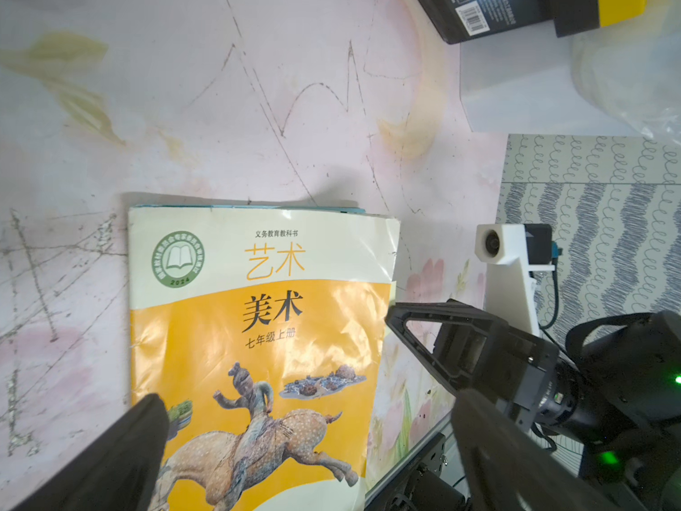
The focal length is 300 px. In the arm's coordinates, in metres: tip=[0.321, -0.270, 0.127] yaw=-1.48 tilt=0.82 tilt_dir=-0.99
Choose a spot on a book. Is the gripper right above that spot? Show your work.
Book: at (261, 291)
Where the gripper would land: (185, 318)
Gap right in the image: about 0.046 m
Gap up in the image: about 0.007 m
Image right, in the arm's axes = (cos(yaw), sin(yaw)) = (cos(-1.48), sin(-1.48)) = (0.091, -0.996)
Image up, in the arm's axes = (-sin(yaw), cos(yaw)) = (0.996, 0.091)
Move = gap right * image right + gap up * image up = 0.046 * (0.091, -0.996) + 0.007 * (0.996, 0.091) = (0.011, -0.045) m
New position = tip + move = (0.321, -0.270) + (0.011, -0.045) = (0.332, -0.315) m
Distance to move = sqrt(0.011^2 + (-0.045)^2) = 0.046 m
Lined up (within 0.02 m)? 0.046 >= 0.02, so no
